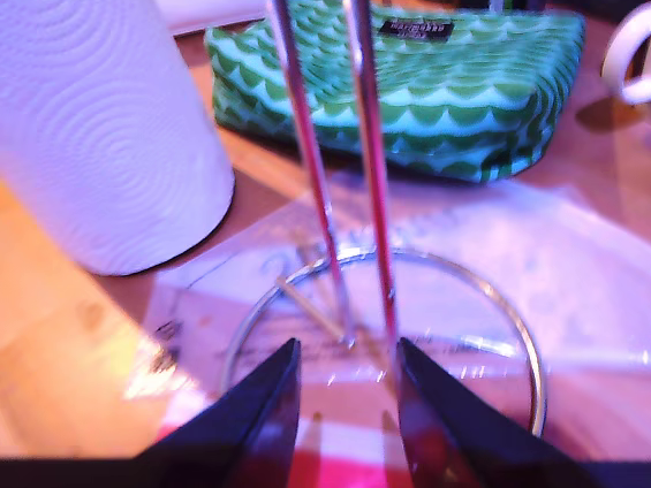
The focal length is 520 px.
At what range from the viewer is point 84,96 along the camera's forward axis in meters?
0.20

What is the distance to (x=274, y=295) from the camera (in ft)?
0.85

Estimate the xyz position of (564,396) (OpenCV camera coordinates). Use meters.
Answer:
(0.094, 0.060, 0.204)

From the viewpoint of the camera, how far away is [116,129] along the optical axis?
0.715 feet

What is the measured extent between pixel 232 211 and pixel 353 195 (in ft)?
0.23

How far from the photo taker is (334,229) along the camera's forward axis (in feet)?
0.92

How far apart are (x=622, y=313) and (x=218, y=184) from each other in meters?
0.20

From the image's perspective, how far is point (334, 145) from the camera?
289 millimetres

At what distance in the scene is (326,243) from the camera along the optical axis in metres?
0.27

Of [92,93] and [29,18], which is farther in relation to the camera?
[92,93]

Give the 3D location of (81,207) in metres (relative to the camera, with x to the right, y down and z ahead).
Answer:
(-0.110, -0.016, 0.240)

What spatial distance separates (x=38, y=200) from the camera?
0.784 ft

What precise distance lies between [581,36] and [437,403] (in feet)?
0.98

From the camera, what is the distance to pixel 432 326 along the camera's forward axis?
23.4cm

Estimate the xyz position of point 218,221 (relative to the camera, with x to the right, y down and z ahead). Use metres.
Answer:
(-0.058, -0.012, 0.284)

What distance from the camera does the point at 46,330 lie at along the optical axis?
270 millimetres

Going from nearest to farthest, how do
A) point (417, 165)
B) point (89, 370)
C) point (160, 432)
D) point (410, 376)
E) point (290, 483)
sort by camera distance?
point (410, 376) → point (290, 483) → point (160, 432) → point (89, 370) → point (417, 165)

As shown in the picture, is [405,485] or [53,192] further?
[53,192]

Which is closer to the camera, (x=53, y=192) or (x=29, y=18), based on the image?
(x=29, y=18)

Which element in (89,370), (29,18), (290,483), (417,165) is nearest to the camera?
(29,18)

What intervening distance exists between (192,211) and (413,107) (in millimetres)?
122

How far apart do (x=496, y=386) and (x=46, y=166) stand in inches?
8.11

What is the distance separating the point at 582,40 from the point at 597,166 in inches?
3.44
